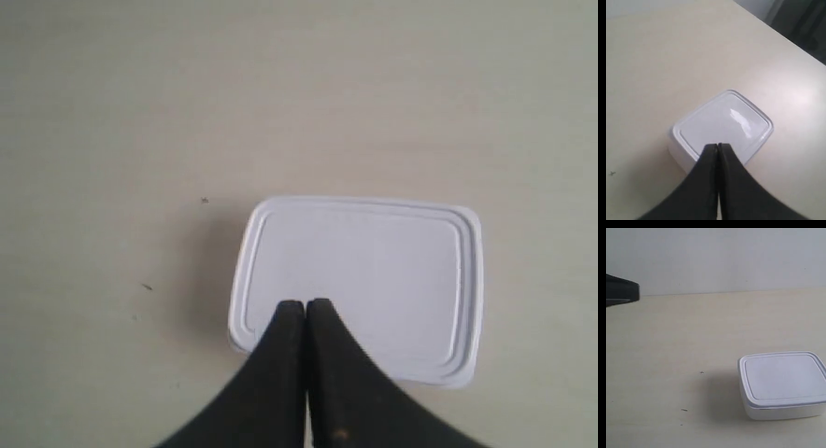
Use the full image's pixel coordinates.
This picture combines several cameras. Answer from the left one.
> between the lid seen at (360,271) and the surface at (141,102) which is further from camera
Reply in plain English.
That's the surface at (141,102).
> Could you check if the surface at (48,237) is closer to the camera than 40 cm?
nope
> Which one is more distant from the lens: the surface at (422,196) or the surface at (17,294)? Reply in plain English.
The surface at (17,294) is farther.
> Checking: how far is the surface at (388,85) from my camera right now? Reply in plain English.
It's 48.7 cm away.
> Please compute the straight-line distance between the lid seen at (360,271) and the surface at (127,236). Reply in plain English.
~28.1 cm
